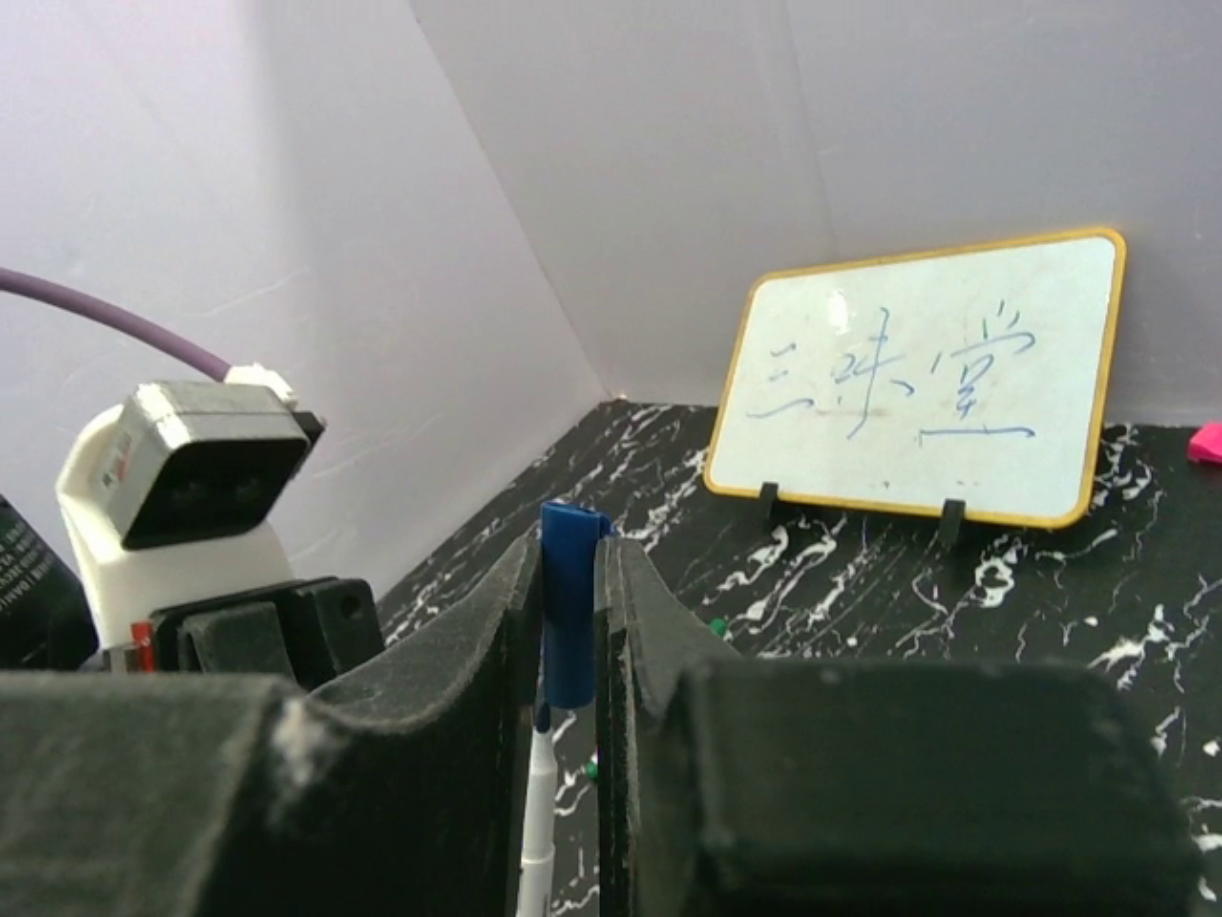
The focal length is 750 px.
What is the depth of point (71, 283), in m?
0.633
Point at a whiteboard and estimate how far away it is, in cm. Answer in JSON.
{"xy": [913, 383], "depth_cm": 55.9}
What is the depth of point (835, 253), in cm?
65.6
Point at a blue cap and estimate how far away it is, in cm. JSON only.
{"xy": [569, 533], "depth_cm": 14.2}
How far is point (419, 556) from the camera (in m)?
0.843
